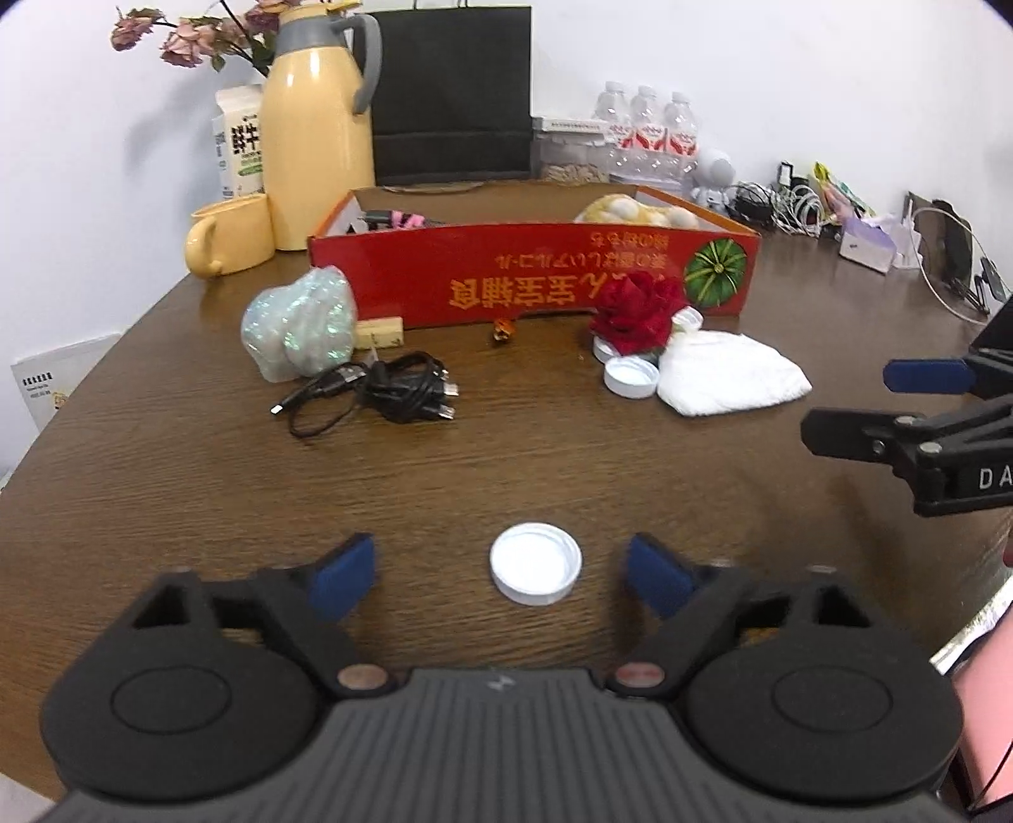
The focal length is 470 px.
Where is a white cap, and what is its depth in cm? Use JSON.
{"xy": [536, 561], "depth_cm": 15.8}
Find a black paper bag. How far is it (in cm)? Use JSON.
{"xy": [451, 101], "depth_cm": 54.6}
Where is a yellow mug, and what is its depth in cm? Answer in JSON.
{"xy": [230, 235], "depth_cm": 42.9}
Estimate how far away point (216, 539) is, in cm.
16.5
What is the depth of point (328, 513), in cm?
18.0
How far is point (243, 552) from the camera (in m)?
0.161
